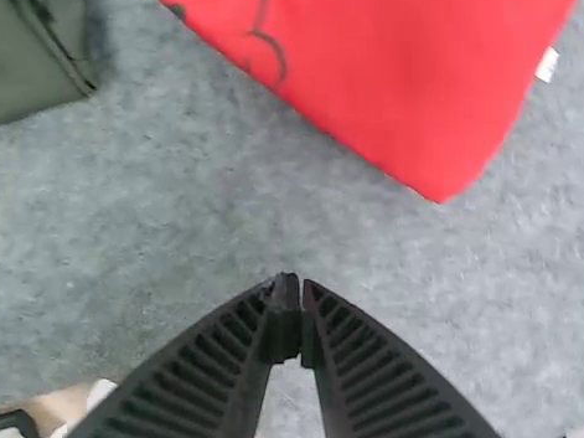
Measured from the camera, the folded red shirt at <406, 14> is 22 centimetres away.
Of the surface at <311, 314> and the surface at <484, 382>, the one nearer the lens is the surface at <311, 314>.
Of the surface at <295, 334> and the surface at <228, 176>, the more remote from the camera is the surface at <228, 176>.
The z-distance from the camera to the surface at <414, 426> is 9 centimetres.
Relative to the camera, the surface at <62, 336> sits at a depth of 24 centimetres.
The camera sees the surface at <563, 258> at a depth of 28 centimetres.
